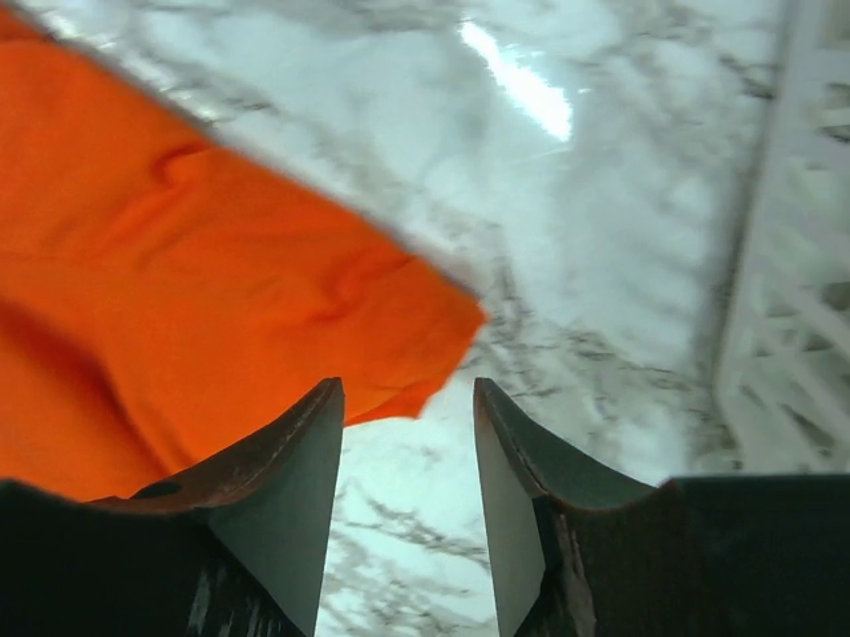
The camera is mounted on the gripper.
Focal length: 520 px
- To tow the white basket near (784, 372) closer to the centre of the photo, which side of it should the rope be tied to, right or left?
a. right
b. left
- b
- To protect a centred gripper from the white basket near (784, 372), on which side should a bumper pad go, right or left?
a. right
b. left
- a
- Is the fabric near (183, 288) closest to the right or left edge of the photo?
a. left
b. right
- a
